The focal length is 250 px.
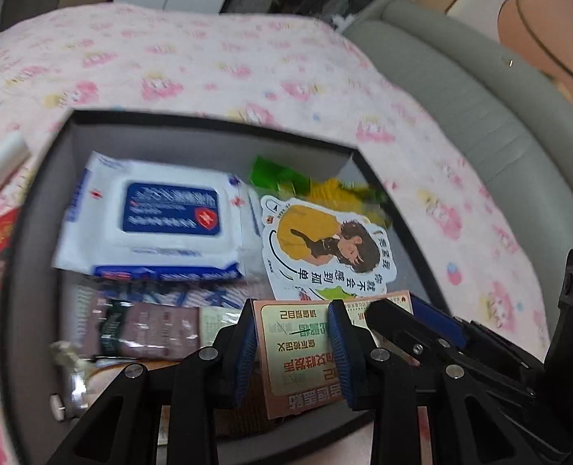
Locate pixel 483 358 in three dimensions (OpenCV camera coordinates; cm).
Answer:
(12.7, 8.0, 11.1)

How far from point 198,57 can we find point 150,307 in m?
0.565

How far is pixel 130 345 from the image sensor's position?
0.385 feet

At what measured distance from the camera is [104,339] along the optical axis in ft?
0.370

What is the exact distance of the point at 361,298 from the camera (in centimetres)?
13.3

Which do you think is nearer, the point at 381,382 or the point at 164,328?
the point at 381,382

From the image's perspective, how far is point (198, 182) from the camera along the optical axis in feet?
0.642

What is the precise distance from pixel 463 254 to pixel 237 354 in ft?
1.199

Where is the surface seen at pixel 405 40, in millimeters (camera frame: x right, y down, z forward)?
(478, -794, 730)

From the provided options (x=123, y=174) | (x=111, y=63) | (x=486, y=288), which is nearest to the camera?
(x=123, y=174)

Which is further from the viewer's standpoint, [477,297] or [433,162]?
[433,162]

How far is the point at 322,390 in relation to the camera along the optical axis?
0.328 feet

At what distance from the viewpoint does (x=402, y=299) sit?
0.150 m

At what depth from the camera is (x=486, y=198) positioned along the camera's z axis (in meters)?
0.462

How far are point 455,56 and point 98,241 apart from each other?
1060mm

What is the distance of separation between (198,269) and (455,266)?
12.65 inches

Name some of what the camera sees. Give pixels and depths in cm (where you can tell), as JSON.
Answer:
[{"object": "pink patterned bedspread", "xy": [212, 68], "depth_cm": 44.4}, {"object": "pink card header", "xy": [294, 361], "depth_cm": 10.1}, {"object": "white wet-wipe pack", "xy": [158, 225], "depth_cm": 15.9}, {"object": "sticker pack", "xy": [327, 246]}, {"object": "grey padded headboard", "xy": [480, 110], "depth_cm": 51.0}, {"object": "yellow-green snack bag", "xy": [327, 184], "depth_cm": 22.5}]

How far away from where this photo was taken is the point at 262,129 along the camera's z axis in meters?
0.219
